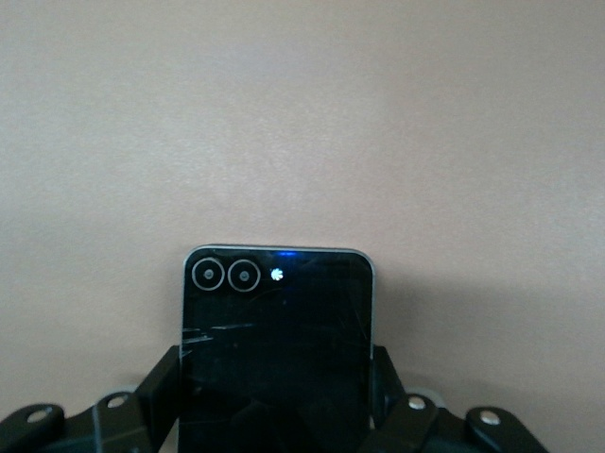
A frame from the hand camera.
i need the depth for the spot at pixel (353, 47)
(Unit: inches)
around 6.1 in
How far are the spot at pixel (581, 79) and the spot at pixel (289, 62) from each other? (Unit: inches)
around 4.9 in
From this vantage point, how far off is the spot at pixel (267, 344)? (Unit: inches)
around 5.3 in
